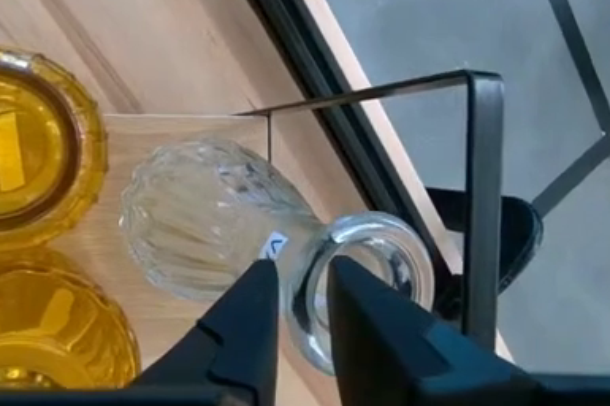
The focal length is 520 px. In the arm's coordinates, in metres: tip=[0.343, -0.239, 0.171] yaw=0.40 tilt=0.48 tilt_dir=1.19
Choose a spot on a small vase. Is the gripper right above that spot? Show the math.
Small vase: pixel (217, 214)
Spot straight below the gripper: (298, 278)
Offset right in the picture ≈ -0.008 m
Offset up in the picture ≈ 0.012 m
Picture right, in the arm's axes = (cos(yaw), sin(yaw)) = (cos(0.40), sin(0.40)) = (0.921, 0.389)
Picture up, in the arm's axes = (-sin(yaw), cos(yaw)) = (-0.389, 0.921)
Move = offset right × picture right + offset up × picture up = -0.008 × (0.921, 0.389) + 0.012 × (-0.389, 0.921) = (-0.012, 0.008) m
Goal = tip + move = (0.343, -0.239) + (-0.012, 0.008) = (0.331, -0.231) m
Length of the move = √((-0.012)² + 0.008²) = 0.014 m
Lined up (within 0.02 m)? 0.014 < 0.02, so yes
